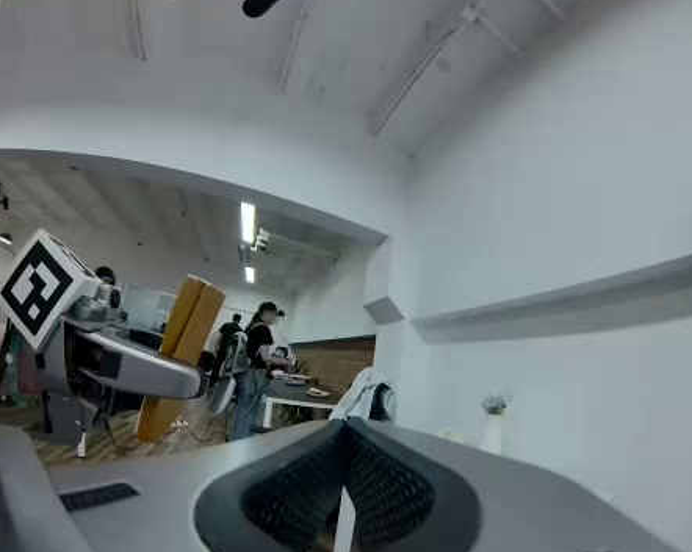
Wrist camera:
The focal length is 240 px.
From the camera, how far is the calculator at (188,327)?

6.4 in

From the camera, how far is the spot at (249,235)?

151.0 in

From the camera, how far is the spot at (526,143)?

39.1 in

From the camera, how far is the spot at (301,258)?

203.9 in

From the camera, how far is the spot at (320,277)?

194.7 in

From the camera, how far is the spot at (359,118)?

84.1 in

